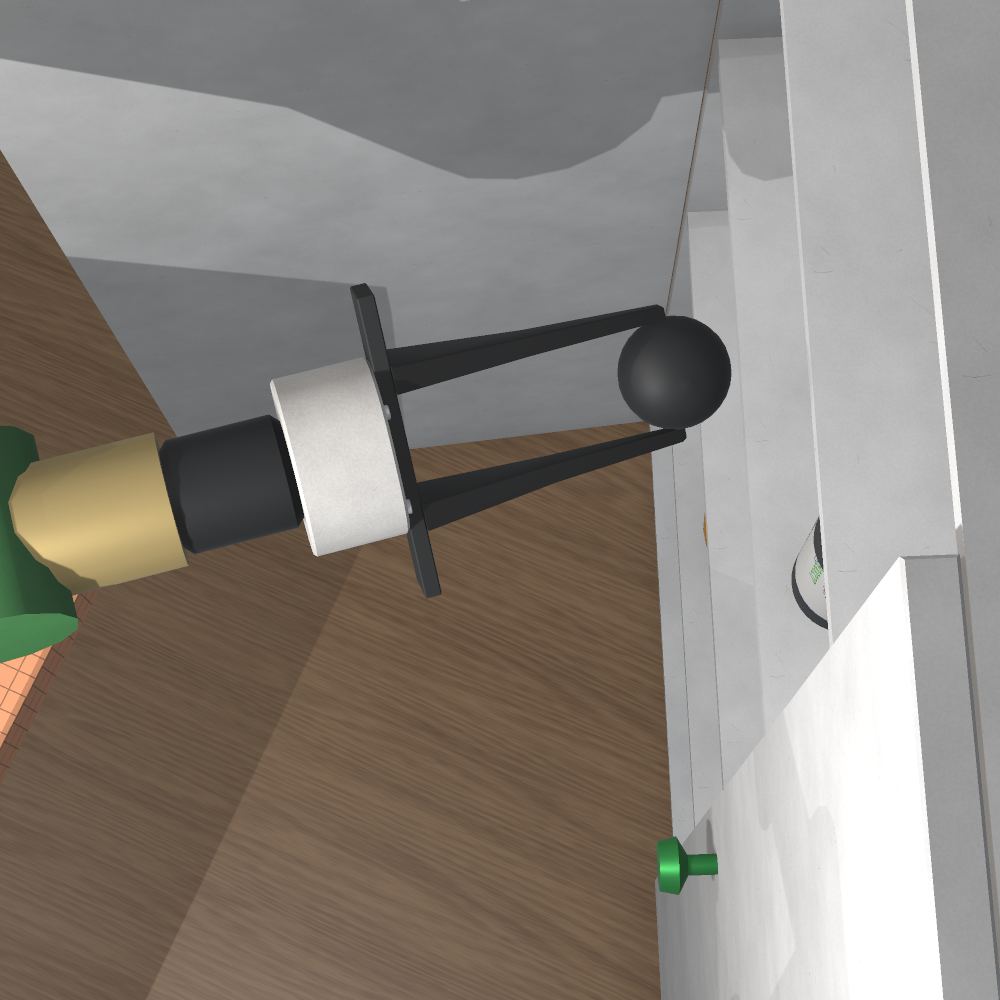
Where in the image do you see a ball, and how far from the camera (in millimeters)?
(674, 372), 690 millimeters

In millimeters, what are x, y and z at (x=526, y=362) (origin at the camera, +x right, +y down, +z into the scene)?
(18, -95, 1406)

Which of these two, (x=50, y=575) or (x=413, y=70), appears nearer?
(x=50, y=575)

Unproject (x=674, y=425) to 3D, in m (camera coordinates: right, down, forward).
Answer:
(0.060, -0.026, 0.703)

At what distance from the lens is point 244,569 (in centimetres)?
155.8

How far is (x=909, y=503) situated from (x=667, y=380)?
92 millimetres

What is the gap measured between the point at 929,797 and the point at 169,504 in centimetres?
30.2

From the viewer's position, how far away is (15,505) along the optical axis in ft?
2.171

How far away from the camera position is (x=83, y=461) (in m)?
0.672

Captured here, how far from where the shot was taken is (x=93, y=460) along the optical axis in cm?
67.2

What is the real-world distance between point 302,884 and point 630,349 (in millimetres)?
884

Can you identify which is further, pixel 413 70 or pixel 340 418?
pixel 413 70

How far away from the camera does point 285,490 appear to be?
675 mm

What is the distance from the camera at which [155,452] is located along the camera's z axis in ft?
2.204

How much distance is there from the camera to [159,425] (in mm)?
1588

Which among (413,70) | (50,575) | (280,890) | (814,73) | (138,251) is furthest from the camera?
(280,890)

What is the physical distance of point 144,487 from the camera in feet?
2.183

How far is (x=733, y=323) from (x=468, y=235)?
0.161m
